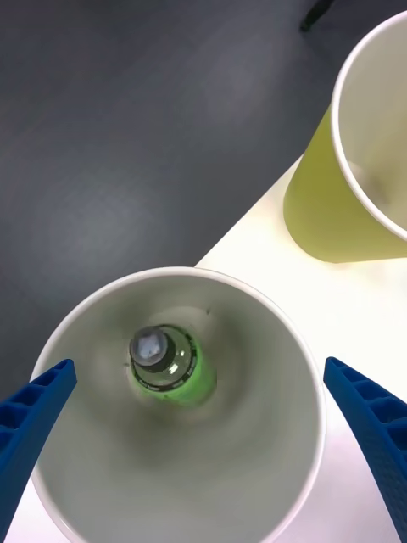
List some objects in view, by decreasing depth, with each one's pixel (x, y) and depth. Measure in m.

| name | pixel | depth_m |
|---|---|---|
| white cup | [115, 467] | 0.293 |
| yellow-green cup | [345, 200] | 0.273 |

